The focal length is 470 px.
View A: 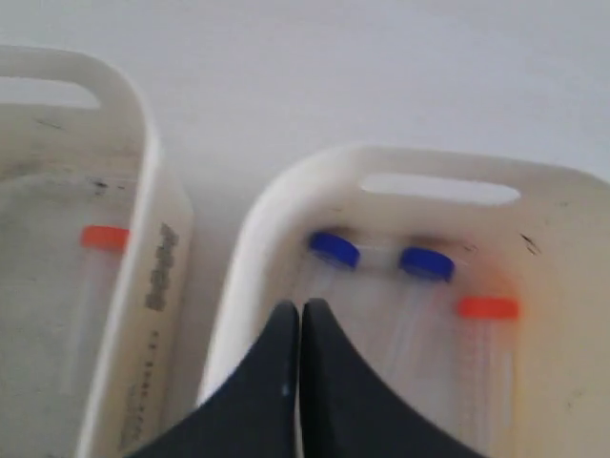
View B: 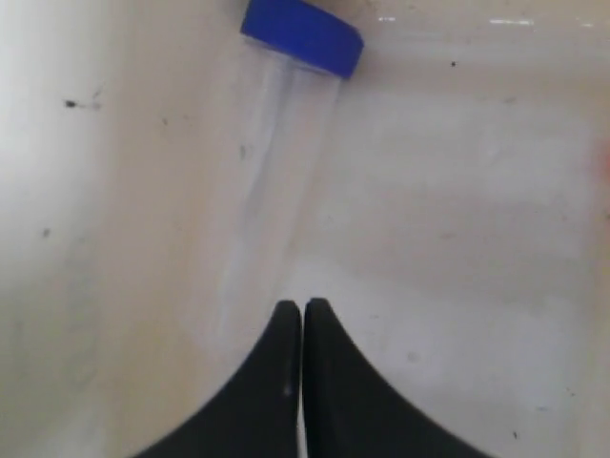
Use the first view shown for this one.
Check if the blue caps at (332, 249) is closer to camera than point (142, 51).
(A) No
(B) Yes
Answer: B
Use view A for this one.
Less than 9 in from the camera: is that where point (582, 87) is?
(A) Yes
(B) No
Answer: B
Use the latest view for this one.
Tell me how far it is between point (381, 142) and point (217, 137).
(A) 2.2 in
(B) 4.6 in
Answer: A
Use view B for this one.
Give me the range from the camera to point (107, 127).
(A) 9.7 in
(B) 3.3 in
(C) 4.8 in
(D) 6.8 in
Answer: C
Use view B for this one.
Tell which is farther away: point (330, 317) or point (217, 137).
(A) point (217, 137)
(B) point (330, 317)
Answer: A
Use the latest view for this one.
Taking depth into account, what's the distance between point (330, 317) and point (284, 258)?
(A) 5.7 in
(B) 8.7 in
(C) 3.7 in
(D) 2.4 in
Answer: D
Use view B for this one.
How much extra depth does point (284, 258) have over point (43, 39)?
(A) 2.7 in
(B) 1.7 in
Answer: A
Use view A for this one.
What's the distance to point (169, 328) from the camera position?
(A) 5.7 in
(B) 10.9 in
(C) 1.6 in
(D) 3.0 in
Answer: B
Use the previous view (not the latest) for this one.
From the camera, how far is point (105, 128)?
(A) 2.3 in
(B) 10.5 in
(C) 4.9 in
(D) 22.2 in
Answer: B
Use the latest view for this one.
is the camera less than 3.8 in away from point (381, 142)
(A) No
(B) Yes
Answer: A
